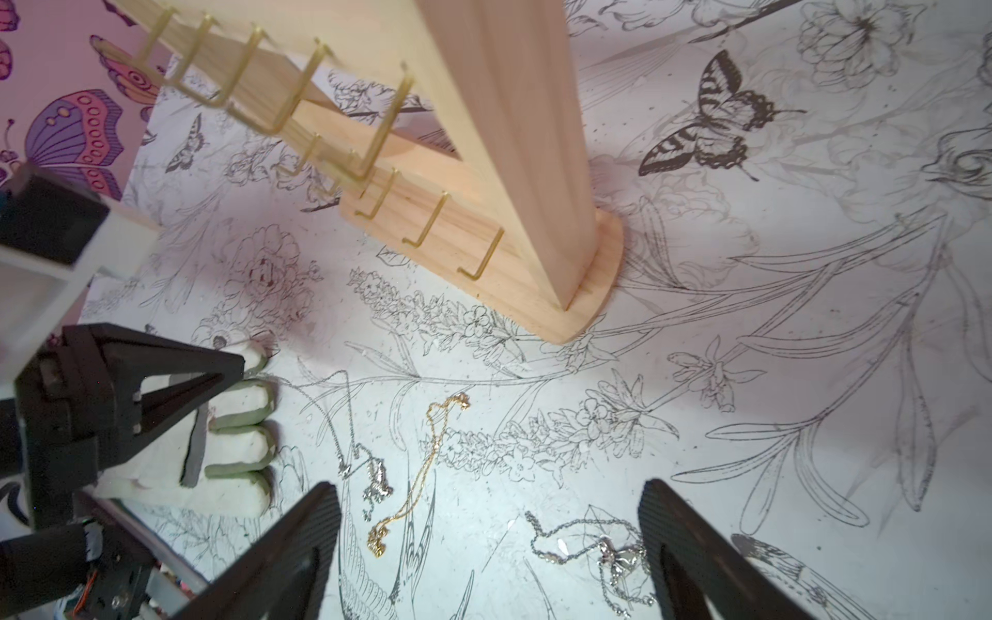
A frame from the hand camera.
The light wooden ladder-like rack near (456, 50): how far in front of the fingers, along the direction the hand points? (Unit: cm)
The approach depth from the fingertips to the light wooden ladder-like rack near (456, 50) is about 1.3 centimeters.
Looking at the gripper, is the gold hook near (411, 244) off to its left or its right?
Aligning the TCP with the gold hook near (411, 244) requires a shift to the left.
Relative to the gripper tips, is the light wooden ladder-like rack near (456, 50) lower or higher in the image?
In the image, the light wooden ladder-like rack near (456, 50) appears higher than the gripper tips.
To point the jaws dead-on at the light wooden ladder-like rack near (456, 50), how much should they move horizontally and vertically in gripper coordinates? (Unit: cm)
The alignment correction needed for the light wooden ladder-like rack near (456, 50) in the gripper's frame is 0.6 centimeters to the left and 9.8 centimeters up.
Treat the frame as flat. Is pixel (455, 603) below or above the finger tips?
In the frame, pixel (455, 603) is below the finger tips.
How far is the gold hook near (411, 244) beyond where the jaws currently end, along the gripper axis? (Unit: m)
Measured along the approach axis, the fingertips are short of the gold hook near (411, 244) by 0.203 meters.
